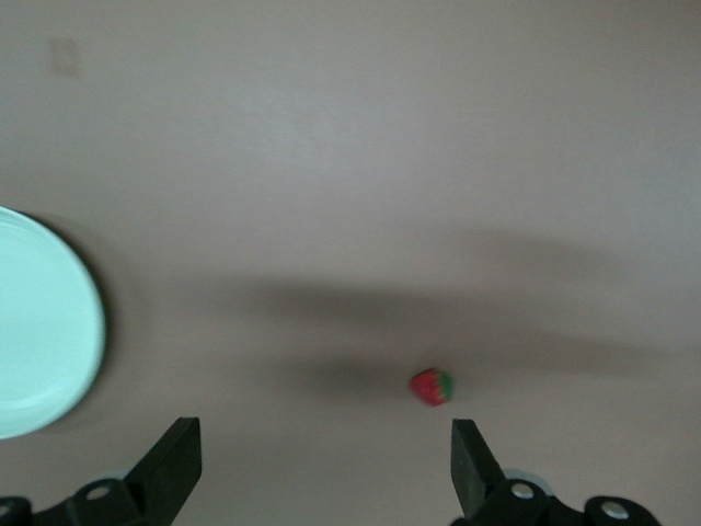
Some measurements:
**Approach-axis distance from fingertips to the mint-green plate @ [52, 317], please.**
0.20 metres

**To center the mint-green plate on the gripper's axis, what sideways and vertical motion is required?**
left by 0.25 metres, up by 0.00 metres

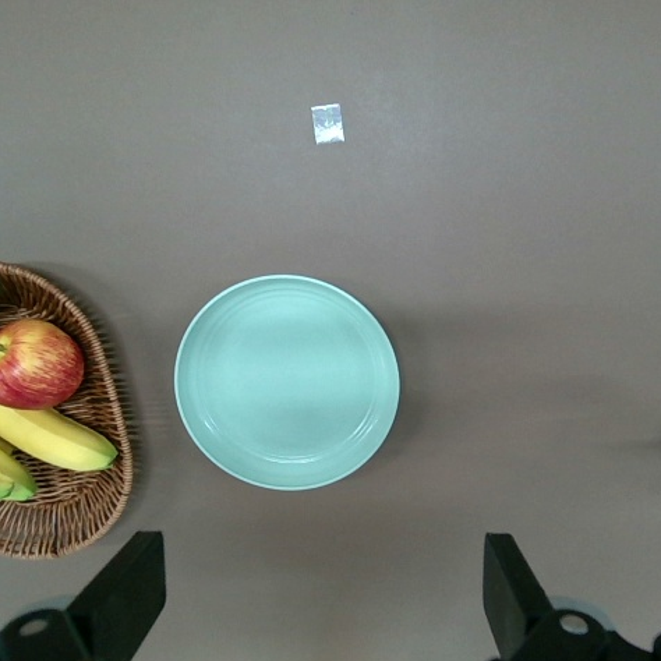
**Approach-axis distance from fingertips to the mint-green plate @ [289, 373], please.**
0.33 metres

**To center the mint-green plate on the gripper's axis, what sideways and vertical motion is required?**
left by 0.05 metres, up by 0.00 metres

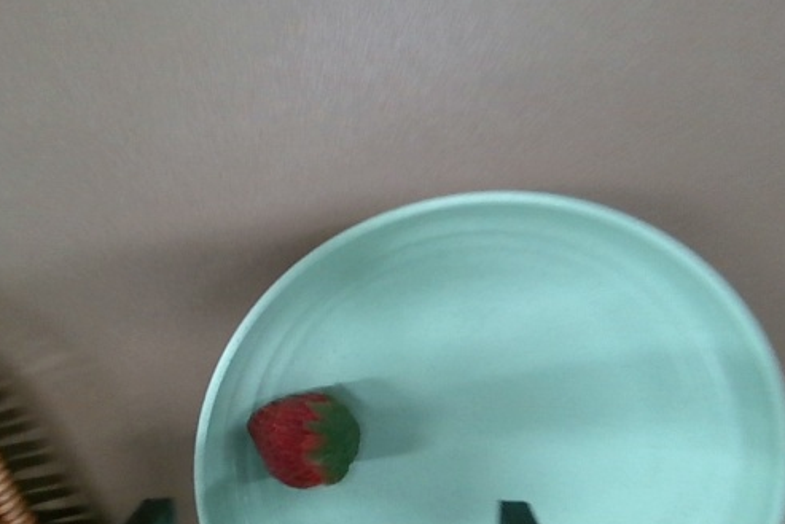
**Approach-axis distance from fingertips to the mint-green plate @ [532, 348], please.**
0.06 metres

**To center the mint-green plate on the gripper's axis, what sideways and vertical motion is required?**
right by 0.07 metres, up by 0.04 metres

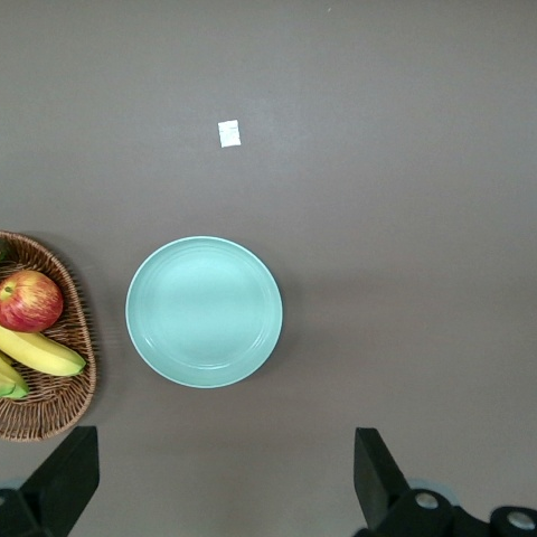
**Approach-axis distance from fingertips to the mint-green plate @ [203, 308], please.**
0.40 metres

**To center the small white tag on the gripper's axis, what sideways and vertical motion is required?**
left by 0.02 metres, up by 0.21 metres

